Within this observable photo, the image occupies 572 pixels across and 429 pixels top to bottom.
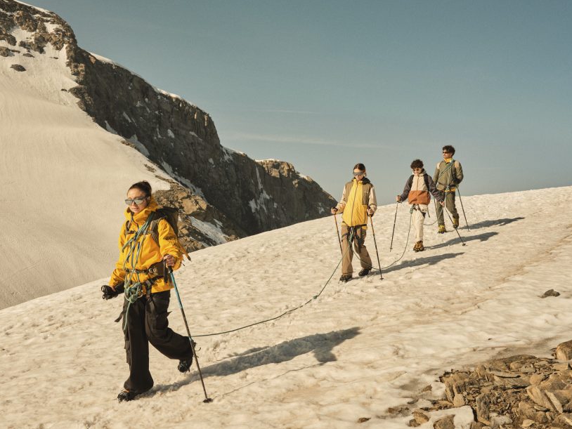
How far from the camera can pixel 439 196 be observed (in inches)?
579

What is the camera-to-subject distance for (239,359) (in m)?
6.99

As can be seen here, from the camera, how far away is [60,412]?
5578mm

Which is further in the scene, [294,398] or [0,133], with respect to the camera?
[0,133]

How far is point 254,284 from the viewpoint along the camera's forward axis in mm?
12218

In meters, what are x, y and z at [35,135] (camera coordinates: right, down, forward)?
(-27.13, -8.59, 43.35)

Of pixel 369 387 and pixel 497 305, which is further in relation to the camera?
pixel 497 305

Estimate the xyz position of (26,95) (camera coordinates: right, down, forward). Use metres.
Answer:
(-35.70, -16.40, 54.94)

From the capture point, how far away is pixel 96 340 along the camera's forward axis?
8749 mm

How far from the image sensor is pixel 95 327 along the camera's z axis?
9.63 metres

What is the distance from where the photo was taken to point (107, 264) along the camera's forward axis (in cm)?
2676

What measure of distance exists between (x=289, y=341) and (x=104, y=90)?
74419 millimetres

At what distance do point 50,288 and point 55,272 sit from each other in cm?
142

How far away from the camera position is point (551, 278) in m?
8.96

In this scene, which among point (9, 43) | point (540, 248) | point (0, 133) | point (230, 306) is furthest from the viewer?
point (9, 43)

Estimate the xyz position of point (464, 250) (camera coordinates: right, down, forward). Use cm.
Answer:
(578, 116, 1375)

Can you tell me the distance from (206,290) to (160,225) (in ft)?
21.6

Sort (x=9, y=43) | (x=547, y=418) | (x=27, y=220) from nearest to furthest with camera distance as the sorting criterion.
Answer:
(x=547, y=418), (x=27, y=220), (x=9, y=43)

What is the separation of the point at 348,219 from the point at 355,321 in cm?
354

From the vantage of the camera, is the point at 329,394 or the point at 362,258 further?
the point at 362,258

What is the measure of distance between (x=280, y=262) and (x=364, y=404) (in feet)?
33.4

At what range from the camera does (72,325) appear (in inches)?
392

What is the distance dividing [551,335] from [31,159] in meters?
43.5
